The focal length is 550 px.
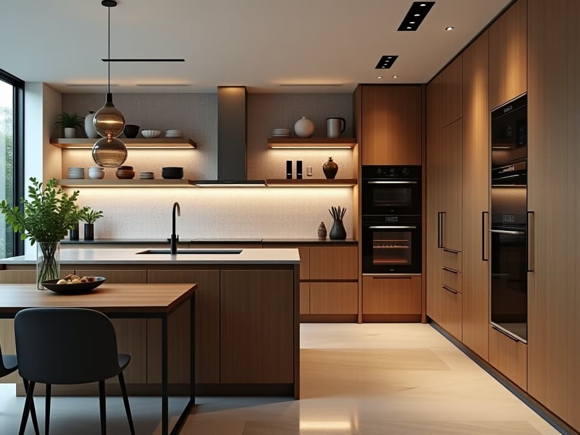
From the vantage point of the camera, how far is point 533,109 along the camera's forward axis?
3224 mm

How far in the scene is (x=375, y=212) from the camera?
6022 mm

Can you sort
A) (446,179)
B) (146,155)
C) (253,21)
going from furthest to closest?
(146,155), (446,179), (253,21)

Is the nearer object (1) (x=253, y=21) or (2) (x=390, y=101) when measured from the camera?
(1) (x=253, y=21)

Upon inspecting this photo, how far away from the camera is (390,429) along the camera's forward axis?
3055mm

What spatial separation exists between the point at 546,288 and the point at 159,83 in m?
4.46

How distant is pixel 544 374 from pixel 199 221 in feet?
14.3

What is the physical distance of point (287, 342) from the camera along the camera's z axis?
3602 mm

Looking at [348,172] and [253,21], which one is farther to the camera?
[348,172]

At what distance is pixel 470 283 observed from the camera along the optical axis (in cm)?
444

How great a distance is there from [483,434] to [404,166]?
11.5 feet

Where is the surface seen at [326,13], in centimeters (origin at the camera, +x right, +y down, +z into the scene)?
(25, -142, 386)

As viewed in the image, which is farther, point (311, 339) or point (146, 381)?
point (311, 339)

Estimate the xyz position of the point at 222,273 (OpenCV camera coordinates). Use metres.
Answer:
(-0.44, 0.36, 3.60)

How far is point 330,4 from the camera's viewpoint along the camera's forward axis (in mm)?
3698

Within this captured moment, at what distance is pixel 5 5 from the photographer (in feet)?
12.1

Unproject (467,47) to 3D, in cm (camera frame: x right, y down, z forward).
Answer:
(146, -139, 456)

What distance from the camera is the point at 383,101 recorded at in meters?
6.03

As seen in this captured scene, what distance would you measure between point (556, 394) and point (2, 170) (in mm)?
5223

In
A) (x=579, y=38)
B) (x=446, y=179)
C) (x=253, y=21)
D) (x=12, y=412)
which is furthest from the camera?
(x=446, y=179)

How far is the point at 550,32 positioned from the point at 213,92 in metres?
4.15

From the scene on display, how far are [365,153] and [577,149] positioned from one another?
338cm

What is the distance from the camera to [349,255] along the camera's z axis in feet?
19.7
